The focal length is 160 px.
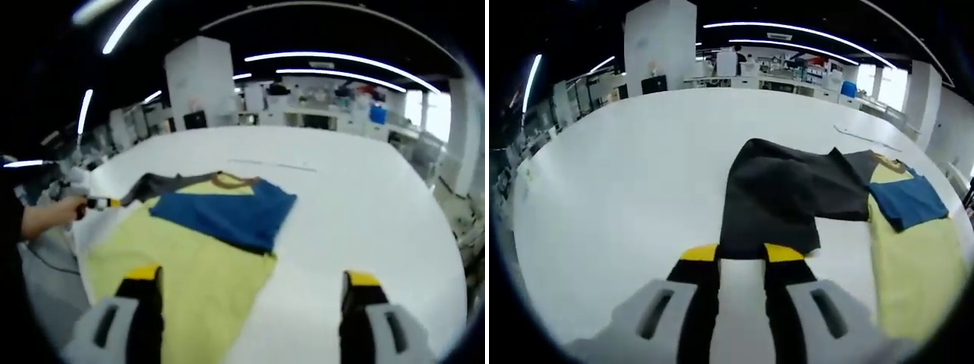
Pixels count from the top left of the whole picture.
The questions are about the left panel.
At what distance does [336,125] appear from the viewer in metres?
1.814

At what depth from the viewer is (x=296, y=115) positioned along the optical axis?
2.555 meters

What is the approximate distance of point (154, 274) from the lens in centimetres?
8.0

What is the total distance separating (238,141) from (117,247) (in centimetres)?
67.1

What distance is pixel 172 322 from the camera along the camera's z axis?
134 millimetres

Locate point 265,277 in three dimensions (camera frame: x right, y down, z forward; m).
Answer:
(0.020, 0.103, 0.186)

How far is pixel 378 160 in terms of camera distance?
0.459m

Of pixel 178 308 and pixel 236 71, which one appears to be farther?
pixel 236 71

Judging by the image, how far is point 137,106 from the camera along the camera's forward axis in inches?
158.31

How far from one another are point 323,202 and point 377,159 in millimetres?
424

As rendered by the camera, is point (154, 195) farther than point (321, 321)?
Yes

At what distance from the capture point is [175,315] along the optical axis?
14.4cm

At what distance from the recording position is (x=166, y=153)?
76.7 cm

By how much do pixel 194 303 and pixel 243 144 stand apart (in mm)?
649

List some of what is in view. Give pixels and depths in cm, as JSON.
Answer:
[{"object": "blue sleeve", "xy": [228, 212], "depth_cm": 29.9}, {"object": "brown collar", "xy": [226, 181], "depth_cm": 40.0}, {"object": "thin flat white strip", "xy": [266, 165], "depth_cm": 47.1}]

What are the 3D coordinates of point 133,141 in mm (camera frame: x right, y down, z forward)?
(-4147, -1971, 4321)

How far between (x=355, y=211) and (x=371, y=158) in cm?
37.9

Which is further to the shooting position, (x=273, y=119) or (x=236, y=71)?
(x=236, y=71)
